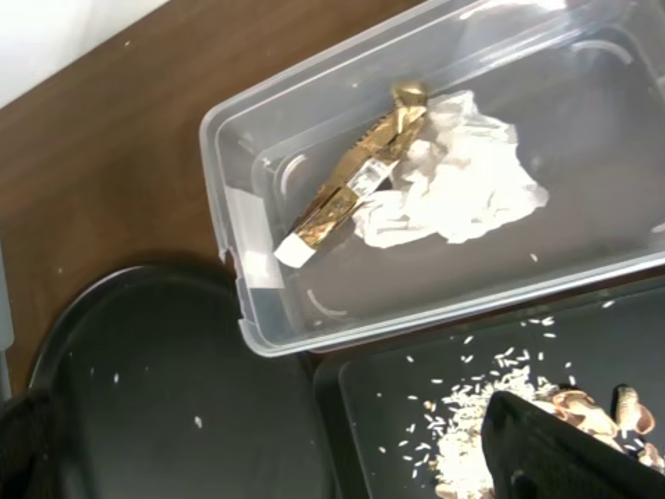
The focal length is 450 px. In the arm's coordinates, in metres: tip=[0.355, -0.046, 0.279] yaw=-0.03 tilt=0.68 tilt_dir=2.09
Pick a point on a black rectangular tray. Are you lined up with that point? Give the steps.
Black rectangular tray: at (639, 344)
Spot straight below the gripper: (410, 341)
Offset right in the picture ≈ 0.148 m
Offset up in the picture ≈ 0.001 m
Picture right, in the arm's axes = (cos(yaw), sin(yaw)) = (cos(-0.03), sin(-0.03)) = (1.000, -0.030)
Picture up, in the arm's axes = (-sin(yaw), cos(yaw)) = (0.030, 1.000)
Move = offset right × picture right + offset up × picture up = 0.148 × (1.000, -0.030) + 0.001 × (0.030, 1.000) = (0.148, -0.003) m
Goal = tip + move = (0.355, -0.046) + (0.148, -0.003) = (0.503, -0.049) m
Length of the move = √(0.148² + (-0.003)²) = 0.148 m
Lined up (within 0.02 m)? 0.148 ≥ 0.02, so no
